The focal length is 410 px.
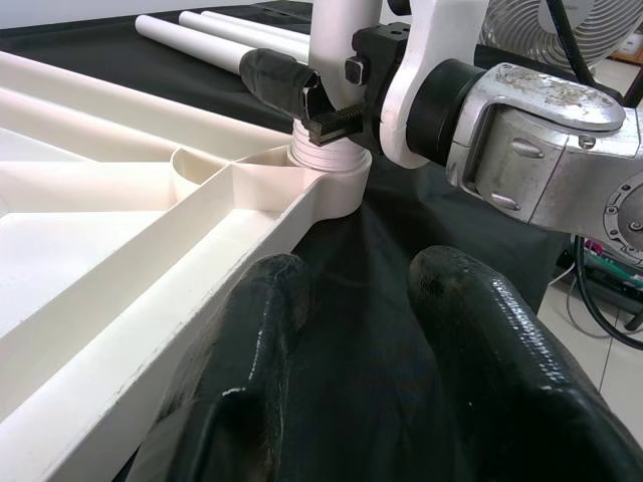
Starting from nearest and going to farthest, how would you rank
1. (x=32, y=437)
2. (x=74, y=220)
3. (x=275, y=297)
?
(x=275, y=297) < (x=32, y=437) < (x=74, y=220)

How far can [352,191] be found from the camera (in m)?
0.266

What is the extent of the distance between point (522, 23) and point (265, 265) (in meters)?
0.738

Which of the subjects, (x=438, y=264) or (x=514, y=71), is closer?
(x=438, y=264)

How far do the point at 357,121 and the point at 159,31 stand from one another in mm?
424

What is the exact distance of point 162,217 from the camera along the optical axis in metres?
0.203

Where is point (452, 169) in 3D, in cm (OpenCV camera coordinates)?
(5.7, -3.1, 18.6)

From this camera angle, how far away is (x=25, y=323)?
0.148 meters

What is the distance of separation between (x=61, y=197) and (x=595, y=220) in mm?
281

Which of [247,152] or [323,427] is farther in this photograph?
[247,152]

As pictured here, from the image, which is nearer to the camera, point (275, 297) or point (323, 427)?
point (275, 297)

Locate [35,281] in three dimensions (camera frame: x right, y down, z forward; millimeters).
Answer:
(-149, 23, 209)

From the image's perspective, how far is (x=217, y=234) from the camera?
241 mm

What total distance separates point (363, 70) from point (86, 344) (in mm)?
174

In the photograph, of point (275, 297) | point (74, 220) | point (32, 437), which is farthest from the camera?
point (74, 220)

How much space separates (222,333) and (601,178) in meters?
0.154

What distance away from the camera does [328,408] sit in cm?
17.6

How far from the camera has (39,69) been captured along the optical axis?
0.330 metres

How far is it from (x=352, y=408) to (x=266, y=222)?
4.85 inches

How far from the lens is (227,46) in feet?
1.495

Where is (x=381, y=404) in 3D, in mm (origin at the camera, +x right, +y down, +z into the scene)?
(25, 75, 183)

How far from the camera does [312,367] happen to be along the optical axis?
0.623ft

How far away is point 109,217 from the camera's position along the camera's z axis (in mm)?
249
